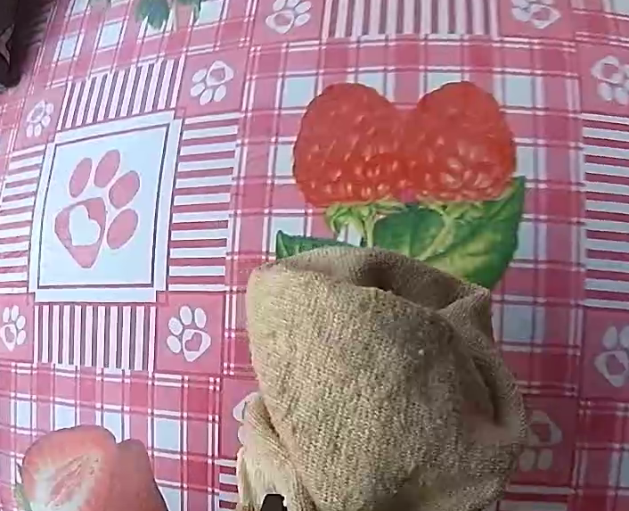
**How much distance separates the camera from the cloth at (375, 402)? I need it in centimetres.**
The camera is separated from the cloth at (375, 402) by 8.8 cm.

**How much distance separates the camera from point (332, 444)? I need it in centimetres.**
The camera is separated from point (332, 444) by 9.0 cm.

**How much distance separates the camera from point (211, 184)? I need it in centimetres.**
The camera is separated from point (211, 184) by 20.1 cm.

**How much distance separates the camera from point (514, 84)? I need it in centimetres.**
The camera is separated from point (514, 84) by 17.8 cm.

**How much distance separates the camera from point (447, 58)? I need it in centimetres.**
The camera is separated from point (447, 58) by 18.6 cm.

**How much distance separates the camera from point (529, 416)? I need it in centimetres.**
The camera is separated from point (529, 416) by 16.0 cm.

